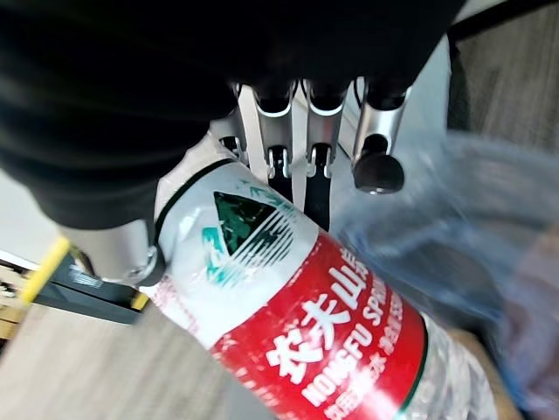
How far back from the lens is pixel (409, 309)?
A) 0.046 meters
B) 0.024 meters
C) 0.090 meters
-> C
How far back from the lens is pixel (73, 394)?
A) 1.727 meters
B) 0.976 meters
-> B
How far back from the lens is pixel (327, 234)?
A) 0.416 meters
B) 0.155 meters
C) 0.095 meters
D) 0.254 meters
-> C
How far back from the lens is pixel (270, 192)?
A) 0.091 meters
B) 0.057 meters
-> A
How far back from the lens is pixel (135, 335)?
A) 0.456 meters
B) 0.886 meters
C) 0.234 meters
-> B
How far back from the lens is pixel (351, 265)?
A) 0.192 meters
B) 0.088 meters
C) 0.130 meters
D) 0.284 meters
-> B
